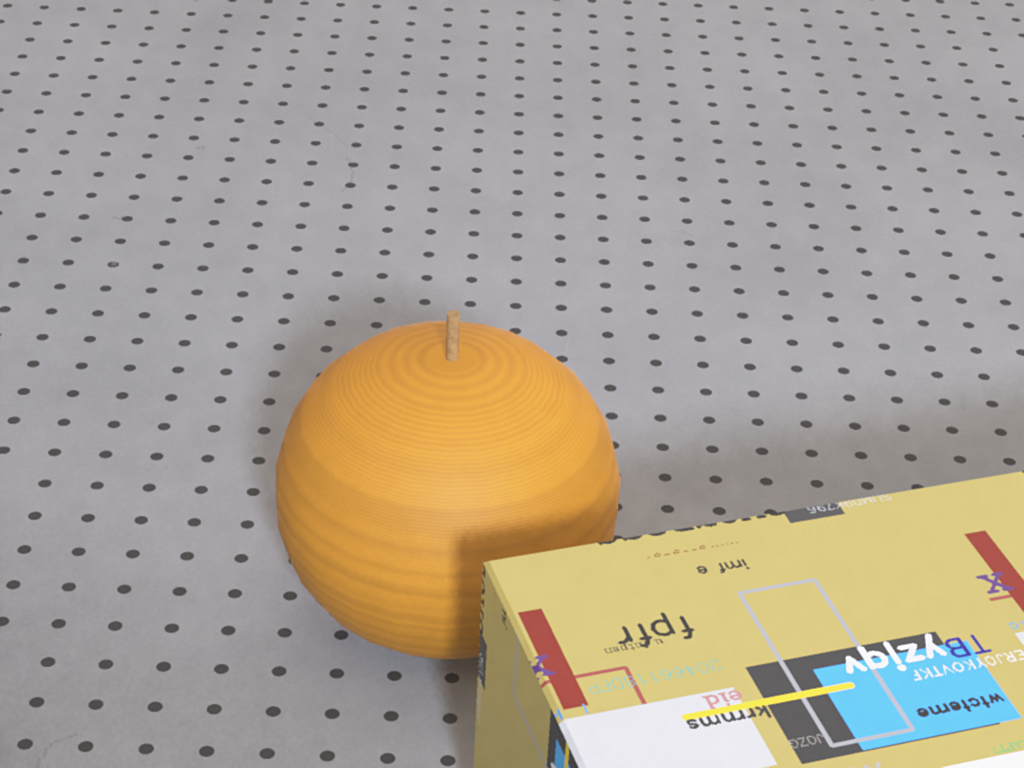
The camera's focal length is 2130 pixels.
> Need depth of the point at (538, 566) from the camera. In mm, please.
359
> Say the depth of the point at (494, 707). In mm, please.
367
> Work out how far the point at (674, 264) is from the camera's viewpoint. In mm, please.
565
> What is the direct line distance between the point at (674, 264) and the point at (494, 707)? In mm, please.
221
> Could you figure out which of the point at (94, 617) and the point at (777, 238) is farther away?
point at (777, 238)
